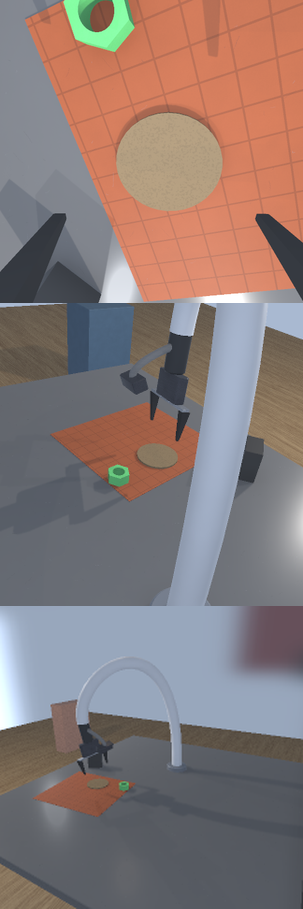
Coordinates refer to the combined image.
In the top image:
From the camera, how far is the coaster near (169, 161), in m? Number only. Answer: 0.174
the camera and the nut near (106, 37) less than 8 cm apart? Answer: Nope.
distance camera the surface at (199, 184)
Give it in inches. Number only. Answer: 7.0
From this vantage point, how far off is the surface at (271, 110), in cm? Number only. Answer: 15.7
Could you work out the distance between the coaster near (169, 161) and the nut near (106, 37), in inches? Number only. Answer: 4.1
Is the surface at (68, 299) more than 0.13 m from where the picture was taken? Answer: Yep.
